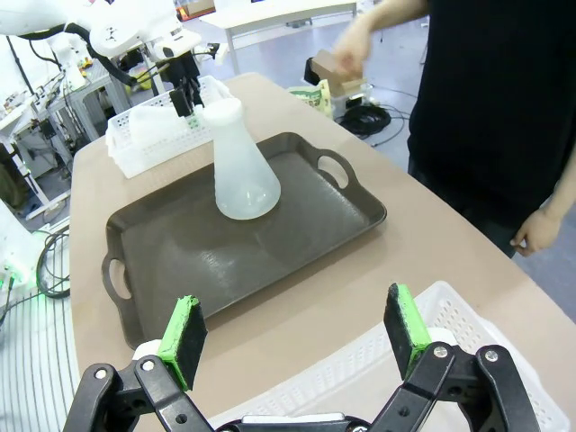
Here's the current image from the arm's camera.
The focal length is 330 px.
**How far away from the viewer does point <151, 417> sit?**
311 mm

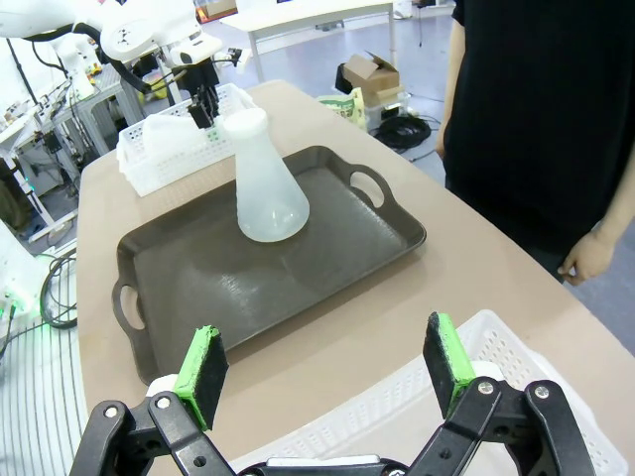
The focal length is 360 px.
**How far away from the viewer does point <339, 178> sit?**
569 mm

